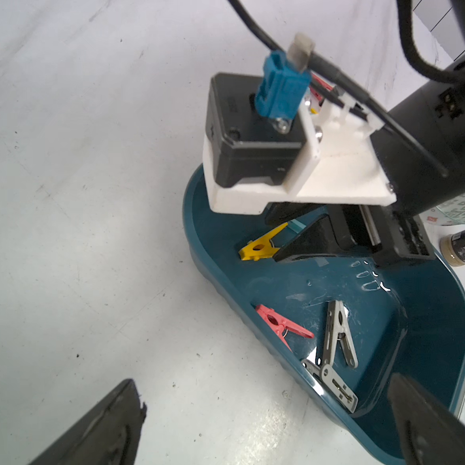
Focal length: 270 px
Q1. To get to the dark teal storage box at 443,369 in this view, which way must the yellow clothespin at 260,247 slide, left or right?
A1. Right

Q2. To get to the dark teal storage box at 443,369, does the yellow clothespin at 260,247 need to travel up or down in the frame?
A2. Down

